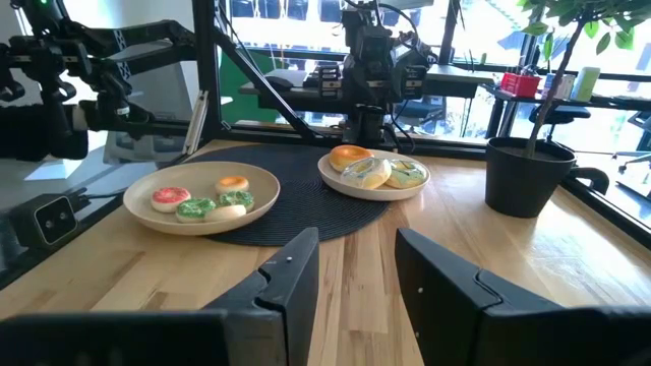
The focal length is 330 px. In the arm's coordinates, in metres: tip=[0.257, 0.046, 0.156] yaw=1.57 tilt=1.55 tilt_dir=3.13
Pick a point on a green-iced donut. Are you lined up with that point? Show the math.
Green-iced donut: pixel (193, 208)
Going straight down, the gripper lands: below the image
Offset right in the image ≈ -0.173 m
Offset up in the image ≈ 0.271 m
Image right, in the arm's axes = (cos(yaw), sin(yaw)) = (cos(1.57), sin(1.57)) = (0.001, 1.000)
Image up, in the arm's axes = (-sin(yaw), cos(yaw)) = (-1.000, 0.001)
Move = offset right · image right + offset up · image up = -0.173 · (0.001, 1.000) + 0.271 · (-1.000, 0.001) = (-0.271, -0.173) m
Goal = tip + move = (0.257, 0.046) + (-0.271, -0.173) = (-0.014, -0.127) m
Distance to move = √((-0.271)² + (-0.173)²) = 0.322 m
Lined up (within 0.02 m)? 0.322 ≥ 0.02, so no
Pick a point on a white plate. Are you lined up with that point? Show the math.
White plate: pixel (385, 193)
Going straight down, the gripper lands: below the image
Offset right in the image ≈ 0.078 m
Offset up in the image ≈ 0.362 m
Image right, in the arm's axes = (cos(yaw), sin(yaw)) = (cos(1.57), sin(1.57)) = (0.001, 1.000)
Image up, in the arm's axes = (-sin(yaw), cos(yaw)) = (-1.000, 0.001)
Move = offset right · image right + offset up · image up = 0.078 · (0.001, 1.000) + 0.362 · (-1.000, 0.001) = (-0.362, 0.078) m
Goal = tip + move = (0.257, 0.046) + (-0.362, 0.078) = (-0.105, 0.124) m
Distance to move = √((-0.362)² + 0.078²) = 0.370 m
Lined up (within 0.02 m)? 0.370 ≥ 0.02, so no
